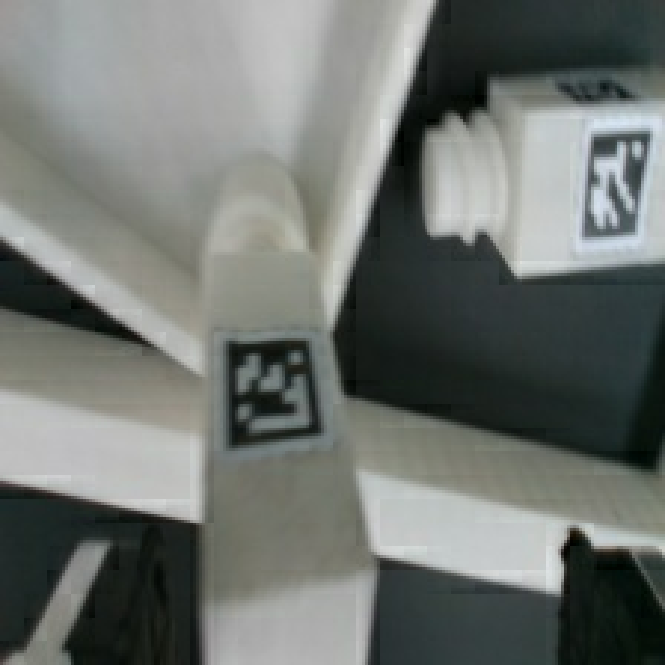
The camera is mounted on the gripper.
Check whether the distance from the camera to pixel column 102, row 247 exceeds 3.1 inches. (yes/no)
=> Yes
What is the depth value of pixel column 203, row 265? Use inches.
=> Maybe 7.0 inches.
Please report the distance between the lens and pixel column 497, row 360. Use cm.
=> I'd estimate 20.0 centimetres.
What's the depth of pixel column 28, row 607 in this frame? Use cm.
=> Its depth is about 21.7 centimetres.
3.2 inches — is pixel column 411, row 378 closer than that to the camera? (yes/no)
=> No
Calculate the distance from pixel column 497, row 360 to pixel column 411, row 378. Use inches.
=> Roughly 1.4 inches in a straight line.
